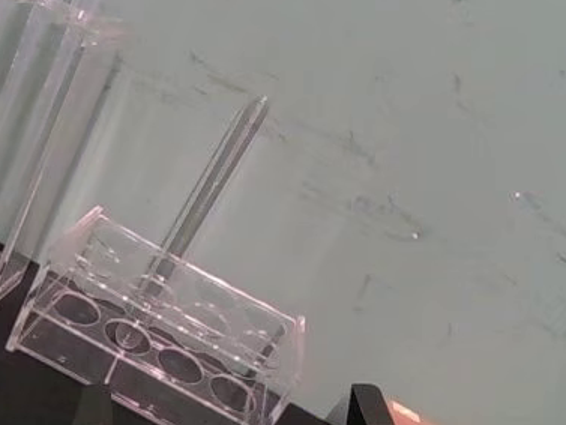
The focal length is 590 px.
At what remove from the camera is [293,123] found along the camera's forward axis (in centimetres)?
36.9

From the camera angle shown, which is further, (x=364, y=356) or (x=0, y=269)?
(x=364, y=356)

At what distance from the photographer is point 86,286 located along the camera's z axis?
1.276 feet

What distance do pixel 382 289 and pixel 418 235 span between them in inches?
1.70

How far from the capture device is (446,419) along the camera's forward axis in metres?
0.423

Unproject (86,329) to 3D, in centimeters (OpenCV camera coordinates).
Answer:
(-12.3, 7.4, 35.9)

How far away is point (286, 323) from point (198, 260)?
73 millimetres

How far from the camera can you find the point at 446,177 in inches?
14.64

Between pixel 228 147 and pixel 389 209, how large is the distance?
108 mm

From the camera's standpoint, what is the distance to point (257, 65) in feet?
1.179

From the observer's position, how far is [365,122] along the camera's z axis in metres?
0.365

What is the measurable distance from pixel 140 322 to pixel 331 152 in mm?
168

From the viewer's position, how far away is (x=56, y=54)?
0.363m

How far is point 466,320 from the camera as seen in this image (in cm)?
39.9

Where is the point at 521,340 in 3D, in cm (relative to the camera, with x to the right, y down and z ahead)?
(15.2, 8.2, 40.1)

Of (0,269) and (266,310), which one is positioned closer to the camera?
(0,269)

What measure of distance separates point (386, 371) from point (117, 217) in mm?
213

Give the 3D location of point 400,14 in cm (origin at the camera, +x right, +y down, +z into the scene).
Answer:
(6.5, -11.2, 34.5)

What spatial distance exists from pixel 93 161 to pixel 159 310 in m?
0.111

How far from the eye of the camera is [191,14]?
1.159ft
